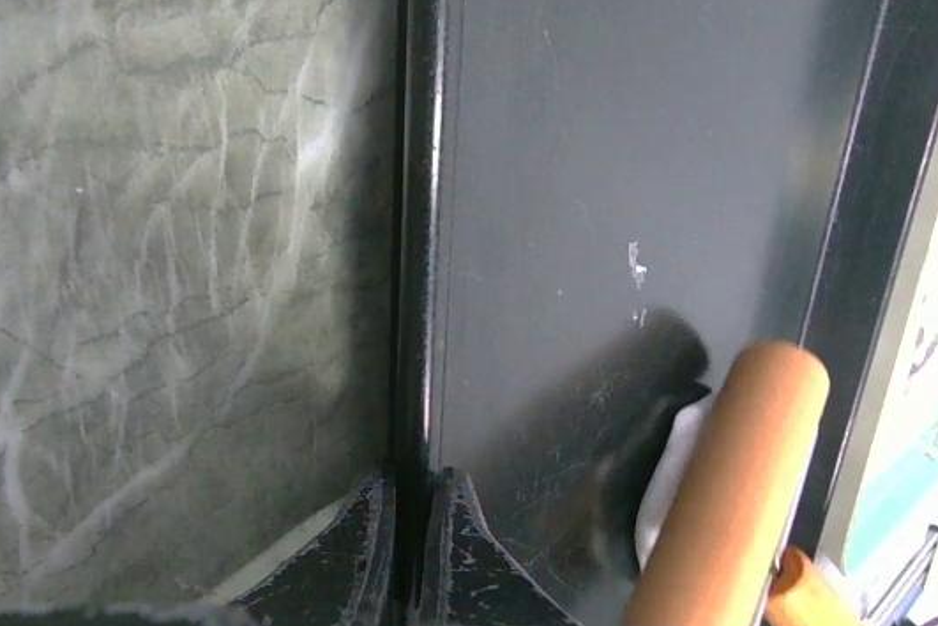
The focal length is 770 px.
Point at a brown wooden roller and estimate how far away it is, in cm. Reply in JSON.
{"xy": [703, 580], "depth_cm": 21.6}
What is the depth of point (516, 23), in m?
0.147
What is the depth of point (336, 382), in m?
0.143
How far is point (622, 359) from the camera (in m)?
0.216
